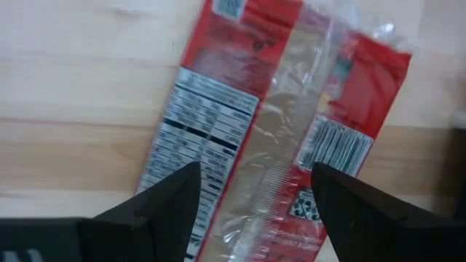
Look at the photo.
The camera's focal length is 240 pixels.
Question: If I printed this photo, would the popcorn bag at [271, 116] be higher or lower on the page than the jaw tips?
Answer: Higher

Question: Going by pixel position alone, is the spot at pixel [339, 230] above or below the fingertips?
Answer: Below

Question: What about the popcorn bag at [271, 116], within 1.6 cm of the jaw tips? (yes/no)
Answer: No

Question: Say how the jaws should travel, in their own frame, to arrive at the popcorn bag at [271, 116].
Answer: 0.7 cm right; 2.4 cm up; 1.0 cm forward

